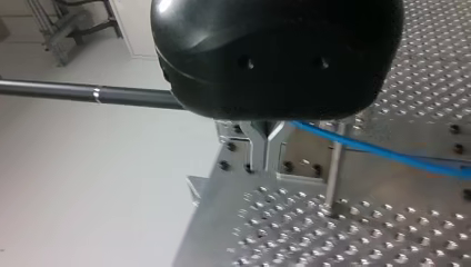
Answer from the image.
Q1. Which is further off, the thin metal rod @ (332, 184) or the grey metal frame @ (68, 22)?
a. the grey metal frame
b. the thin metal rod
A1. a.

